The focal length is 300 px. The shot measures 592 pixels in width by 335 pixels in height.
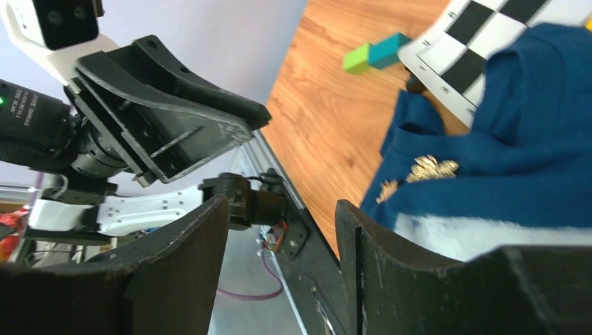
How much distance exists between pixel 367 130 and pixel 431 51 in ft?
0.40

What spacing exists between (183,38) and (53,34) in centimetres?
46.4

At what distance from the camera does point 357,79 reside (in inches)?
17.56

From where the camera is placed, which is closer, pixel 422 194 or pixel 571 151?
pixel 571 151

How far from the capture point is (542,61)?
0.20 meters

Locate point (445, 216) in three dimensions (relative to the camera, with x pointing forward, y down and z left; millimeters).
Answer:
(229, 39, -117)

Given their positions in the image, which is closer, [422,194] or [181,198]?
[422,194]

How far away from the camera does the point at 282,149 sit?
23.97 inches

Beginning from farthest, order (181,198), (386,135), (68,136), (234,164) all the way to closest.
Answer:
(234,164) → (181,198) → (386,135) → (68,136)

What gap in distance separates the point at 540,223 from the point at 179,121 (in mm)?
240

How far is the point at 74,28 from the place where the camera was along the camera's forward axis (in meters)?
0.21

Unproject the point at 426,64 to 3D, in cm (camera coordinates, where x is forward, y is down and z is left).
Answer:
(33.2, -11.3, -14.9)

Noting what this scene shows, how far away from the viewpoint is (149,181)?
0.22m

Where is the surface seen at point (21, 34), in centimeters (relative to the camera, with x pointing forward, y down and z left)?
(19.9, -8.8, 18.1)

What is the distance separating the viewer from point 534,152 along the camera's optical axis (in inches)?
7.13

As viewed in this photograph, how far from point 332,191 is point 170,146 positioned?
285 mm

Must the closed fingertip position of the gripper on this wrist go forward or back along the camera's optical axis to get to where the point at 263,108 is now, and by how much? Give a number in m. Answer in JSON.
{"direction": "forward", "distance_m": 0.064}

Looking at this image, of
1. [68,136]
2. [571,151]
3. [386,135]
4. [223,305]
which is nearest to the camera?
[571,151]

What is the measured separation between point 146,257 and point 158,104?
0.15 m

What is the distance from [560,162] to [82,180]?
0.39 metres

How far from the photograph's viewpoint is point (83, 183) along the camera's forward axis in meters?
0.30

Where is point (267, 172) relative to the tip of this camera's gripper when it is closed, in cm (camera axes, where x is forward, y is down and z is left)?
(48.5, -0.5, 4.7)

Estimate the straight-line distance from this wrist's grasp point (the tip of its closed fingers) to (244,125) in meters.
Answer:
0.07

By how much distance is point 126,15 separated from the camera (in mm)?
567

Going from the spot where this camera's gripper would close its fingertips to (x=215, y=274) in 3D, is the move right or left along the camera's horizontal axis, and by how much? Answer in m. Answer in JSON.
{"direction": "left", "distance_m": 0.026}

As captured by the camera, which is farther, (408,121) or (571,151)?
(408,121)

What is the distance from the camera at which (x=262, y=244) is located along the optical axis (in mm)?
606
